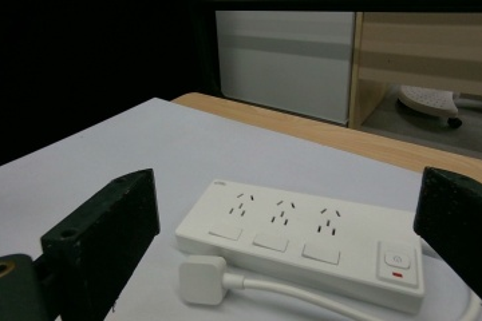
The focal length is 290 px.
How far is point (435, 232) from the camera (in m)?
0.09
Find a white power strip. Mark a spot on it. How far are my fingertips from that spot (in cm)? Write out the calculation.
Where the fingertips would meet: at (283, 177), depth: about 11.2 cm
White power strip: at (335, 245), depth: about 24.5 cm
Ahead = object depth - fingertip depth = 24.5 - 11.2 = 13.3 cm
Right of the fingertips: about 5.4 cm
Down from the fingertips: about 6.5 cm
Distance = sqrt(ahead^2 + right^2 + down^2) = sqrt(13.3^2 + 5.4^2 + 6.5^2) = 15.8 cm
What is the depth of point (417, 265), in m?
0.22
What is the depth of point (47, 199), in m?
0.37
